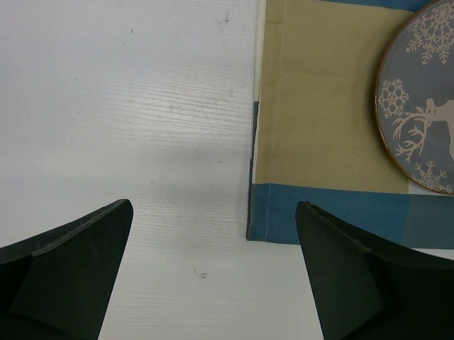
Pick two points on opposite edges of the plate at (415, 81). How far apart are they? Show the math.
True span: about 17.1 cm
Edges: (414, 15), (414, 181)
Span in the image = 181 - 15 = 166 px
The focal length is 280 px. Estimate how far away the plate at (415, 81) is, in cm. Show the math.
Depth = focal length * true span / span in the image = 280 * 17.1 / 166 = 28.8 cm
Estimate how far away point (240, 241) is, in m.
0.309
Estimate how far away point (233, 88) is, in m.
0.288
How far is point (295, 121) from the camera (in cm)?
29.3
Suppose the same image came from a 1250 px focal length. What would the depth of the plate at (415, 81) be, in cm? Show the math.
Depth = focal length * true span / span in the image = 1250 * 17.1 / 166 = 128.8 cm
